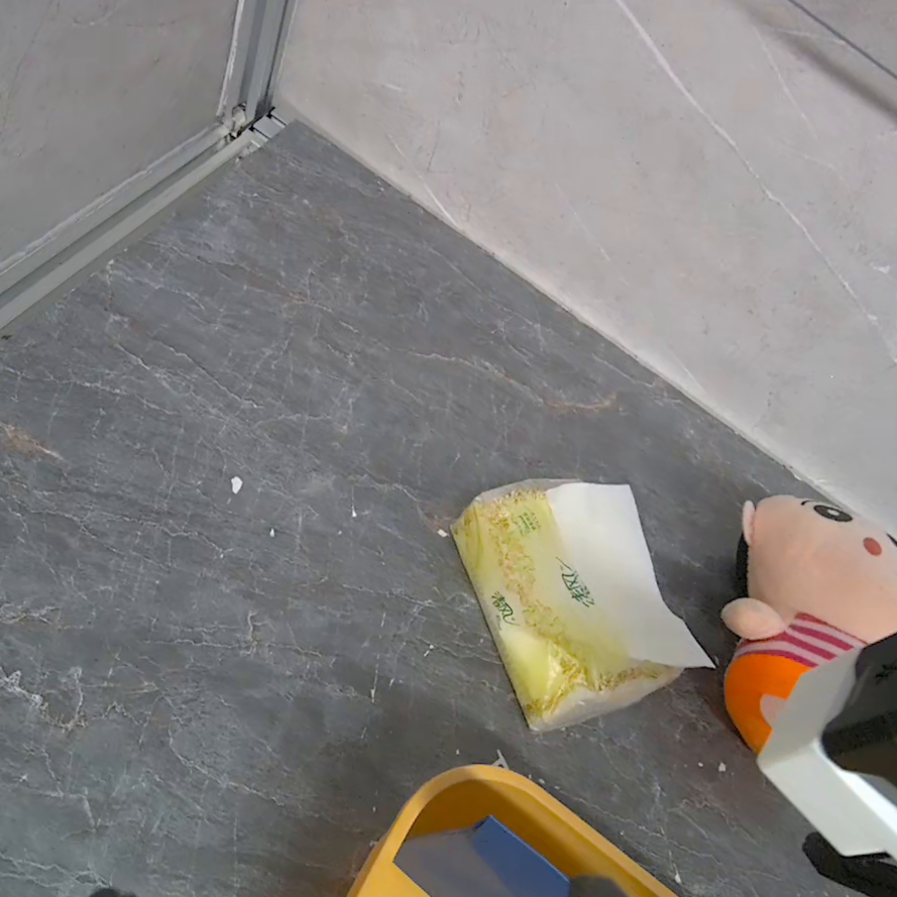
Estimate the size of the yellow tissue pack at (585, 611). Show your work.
True span ~ 12.7 cm
Edges: (531, 481), (624, 704)
Span in pixels = sqrt((624 - 531)**2 + (704 - 481)**2) = 242 px
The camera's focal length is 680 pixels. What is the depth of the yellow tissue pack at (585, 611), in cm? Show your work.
Distance = focal length * true span / span in pixels = 680 * 12.7 / 242 = 35.7 cm
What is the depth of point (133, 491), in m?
0.364
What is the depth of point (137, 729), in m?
0.310
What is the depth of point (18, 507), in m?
0.339
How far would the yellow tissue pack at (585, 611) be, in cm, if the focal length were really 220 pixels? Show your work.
Distance = focal length * true span / span in pixels = 220 * 12.7 / 242 = 11.5 cm
